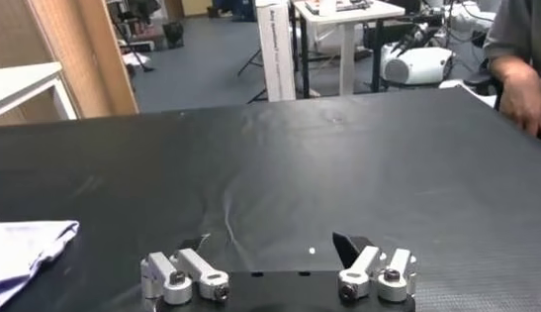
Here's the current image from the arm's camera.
Do you think the spot at (429, 275) or the spot at (393, 160) is closer to the camera? Answer: the spot at (429, 275)
For this image, determine the depth of the spot at (456, 118). Answer: about 509 millimeters
Could you check which is nearer to the camera, the spot at (227, 71) or the spot at (68, 255)? Answer: the spot at (68, 255)
Tell me if the spot at (84, 39) is farther away than the spot at (524, 197). Write 1 for yes and 0 for no. Answer: 1
